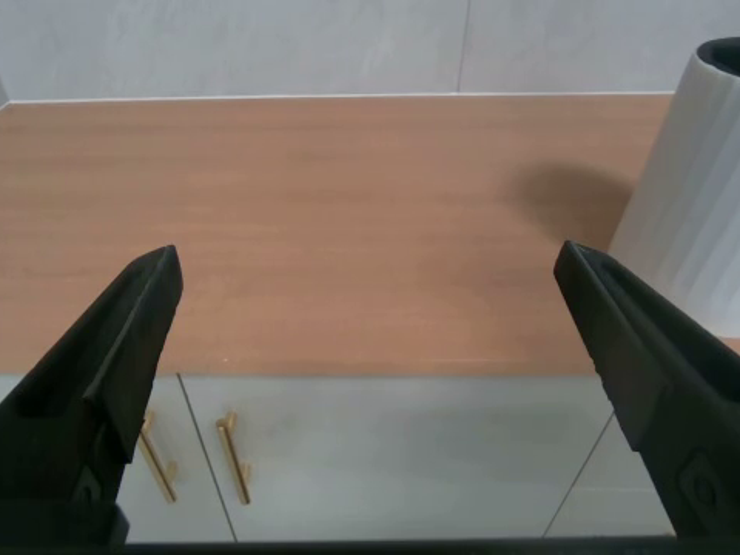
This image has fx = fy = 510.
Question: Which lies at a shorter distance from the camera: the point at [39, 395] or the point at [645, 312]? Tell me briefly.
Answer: Closer: the point at [39, 395]

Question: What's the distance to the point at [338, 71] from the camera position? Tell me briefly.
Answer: 85.1 centimeters or so.

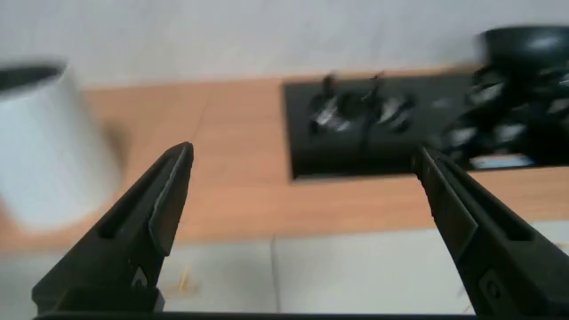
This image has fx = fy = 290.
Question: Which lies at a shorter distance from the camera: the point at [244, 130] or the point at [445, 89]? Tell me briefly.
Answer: Closer: the point at [244, 130]

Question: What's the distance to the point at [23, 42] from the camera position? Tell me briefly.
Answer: 84.4 centimeters or so.

